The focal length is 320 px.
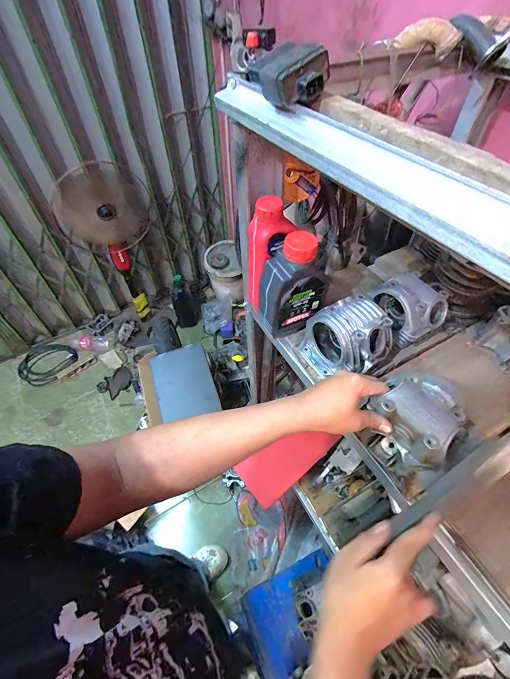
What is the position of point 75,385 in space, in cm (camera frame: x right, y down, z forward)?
(-102.4, 26.0, 179.8)

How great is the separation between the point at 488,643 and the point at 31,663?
32.48 inches

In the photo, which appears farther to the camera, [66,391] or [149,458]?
[66,391]

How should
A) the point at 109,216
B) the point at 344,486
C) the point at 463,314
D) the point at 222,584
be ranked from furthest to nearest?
the point at 109,216 > the point at 222,584 > the point at 344,486 > the point at 463,314

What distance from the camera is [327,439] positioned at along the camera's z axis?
3.272ft

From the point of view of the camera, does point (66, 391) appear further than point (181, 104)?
Yes

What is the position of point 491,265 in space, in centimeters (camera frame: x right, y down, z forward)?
(15.1, -4.7, 20.1)

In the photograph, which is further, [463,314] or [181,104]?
[181,104]

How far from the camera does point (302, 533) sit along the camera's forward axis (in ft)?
3.480

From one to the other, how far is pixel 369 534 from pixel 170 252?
72.50 inches

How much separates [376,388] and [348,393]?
0.161 ft

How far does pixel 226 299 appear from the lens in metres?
2.037

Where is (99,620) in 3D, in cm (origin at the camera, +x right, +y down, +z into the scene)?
(-12.2, 22.1, 24.8)

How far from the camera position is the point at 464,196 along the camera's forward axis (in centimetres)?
21.5

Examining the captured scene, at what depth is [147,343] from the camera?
1.885 meters

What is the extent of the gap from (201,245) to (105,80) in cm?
113.3

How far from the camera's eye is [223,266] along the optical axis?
6.272 feet

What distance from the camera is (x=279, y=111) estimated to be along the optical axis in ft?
1.145

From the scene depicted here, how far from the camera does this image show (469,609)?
2.102 ft

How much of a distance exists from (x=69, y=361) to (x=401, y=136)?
2005 mm

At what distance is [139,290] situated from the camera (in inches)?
80.87

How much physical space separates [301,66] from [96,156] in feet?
3.937

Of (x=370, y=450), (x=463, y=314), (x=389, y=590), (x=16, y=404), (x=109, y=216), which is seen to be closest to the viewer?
(x=389, y=590)
